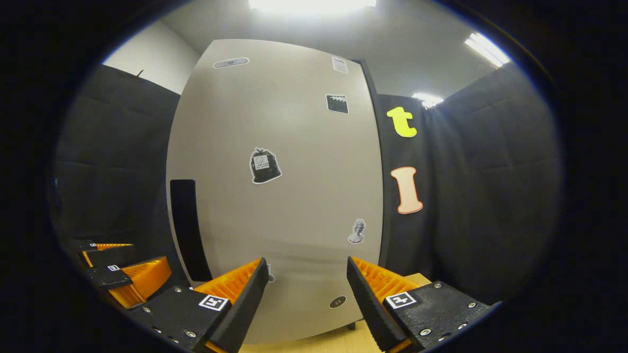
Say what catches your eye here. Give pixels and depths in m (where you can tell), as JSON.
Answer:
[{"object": "handle", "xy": [188, 227]}, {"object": "door", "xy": [284, 201], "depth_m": 0.214}]

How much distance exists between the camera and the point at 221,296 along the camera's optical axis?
6.8 centimetres

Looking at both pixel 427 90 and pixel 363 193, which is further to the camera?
pixel 427 90

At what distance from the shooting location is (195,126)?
0.558ft

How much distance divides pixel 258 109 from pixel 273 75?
85 millimetres

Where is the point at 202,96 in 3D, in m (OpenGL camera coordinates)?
(-0.155, 0.131, -0.173)

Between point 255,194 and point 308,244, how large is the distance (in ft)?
0.36

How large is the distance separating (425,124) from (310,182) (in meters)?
1.20

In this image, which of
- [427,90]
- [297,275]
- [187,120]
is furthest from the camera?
[427,90]

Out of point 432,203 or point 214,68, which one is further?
point 432,203

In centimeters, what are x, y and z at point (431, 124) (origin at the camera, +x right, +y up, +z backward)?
(84.9, 43.5, -94.7)

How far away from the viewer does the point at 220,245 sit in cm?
17.0

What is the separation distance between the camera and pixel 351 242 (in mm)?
254

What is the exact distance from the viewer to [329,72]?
10.93 inches

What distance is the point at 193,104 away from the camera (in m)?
0.17

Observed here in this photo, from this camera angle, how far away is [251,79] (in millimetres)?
208

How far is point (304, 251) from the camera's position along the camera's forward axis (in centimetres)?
21.8

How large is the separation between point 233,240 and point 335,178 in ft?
0.57
